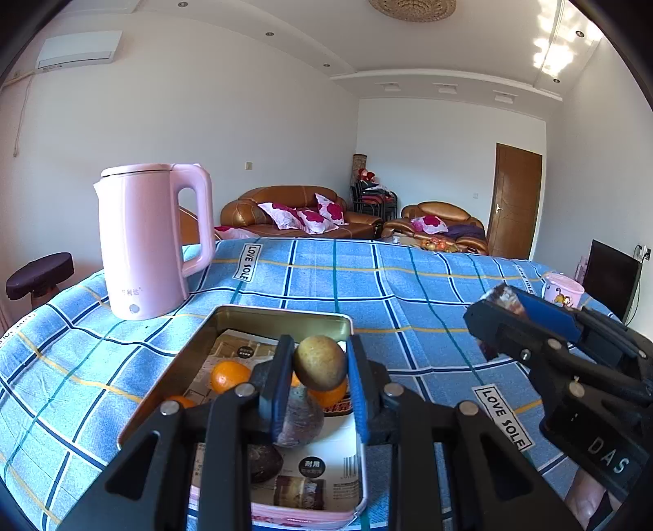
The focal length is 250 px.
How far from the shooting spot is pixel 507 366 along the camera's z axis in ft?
0.774

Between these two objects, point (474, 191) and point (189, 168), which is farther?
point (474, 191)

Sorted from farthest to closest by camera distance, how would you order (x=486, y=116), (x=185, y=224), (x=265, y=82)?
(x=486, y=116)
(x=265, y=82)
(x=185, y=224)

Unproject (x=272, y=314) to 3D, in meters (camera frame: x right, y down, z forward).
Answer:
(-0.051, 0.038, 0.267)

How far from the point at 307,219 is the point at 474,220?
2605mm

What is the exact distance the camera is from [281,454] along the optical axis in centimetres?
15.0

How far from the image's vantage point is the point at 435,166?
11.875 ft

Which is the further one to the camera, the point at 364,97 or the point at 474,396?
the point at 364,97

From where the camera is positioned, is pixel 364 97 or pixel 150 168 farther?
pixel 364 97

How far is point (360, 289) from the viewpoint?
405mm

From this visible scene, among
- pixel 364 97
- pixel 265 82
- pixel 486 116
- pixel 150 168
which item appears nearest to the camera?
pixel 150 168

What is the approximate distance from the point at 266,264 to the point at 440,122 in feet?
14.759

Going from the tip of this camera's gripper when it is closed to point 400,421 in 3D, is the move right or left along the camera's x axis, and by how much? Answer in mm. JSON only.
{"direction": "right", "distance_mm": 25}

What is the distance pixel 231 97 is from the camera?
2029mm

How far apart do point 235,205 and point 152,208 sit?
2279mm

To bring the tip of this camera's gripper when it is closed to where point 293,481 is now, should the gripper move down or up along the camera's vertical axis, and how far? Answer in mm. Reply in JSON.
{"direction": "down", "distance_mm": 80}

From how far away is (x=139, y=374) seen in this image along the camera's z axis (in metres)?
0.188

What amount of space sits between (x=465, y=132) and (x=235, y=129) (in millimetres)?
3604

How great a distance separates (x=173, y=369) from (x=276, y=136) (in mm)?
3203

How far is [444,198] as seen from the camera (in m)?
3.684

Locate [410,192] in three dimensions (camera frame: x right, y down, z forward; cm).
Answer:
(158.9, -152.2, 397.0)

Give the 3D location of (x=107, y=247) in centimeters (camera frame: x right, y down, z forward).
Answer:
(-29.6, -4.5, 25.3)

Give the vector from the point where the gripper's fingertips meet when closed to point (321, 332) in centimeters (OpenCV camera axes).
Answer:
(0.3, 2.3, 13.8)

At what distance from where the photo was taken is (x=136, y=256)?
0.271 meters

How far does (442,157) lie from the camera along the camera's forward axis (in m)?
3.502

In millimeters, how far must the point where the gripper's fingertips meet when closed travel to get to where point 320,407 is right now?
64

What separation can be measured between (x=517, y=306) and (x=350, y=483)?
15.0cm
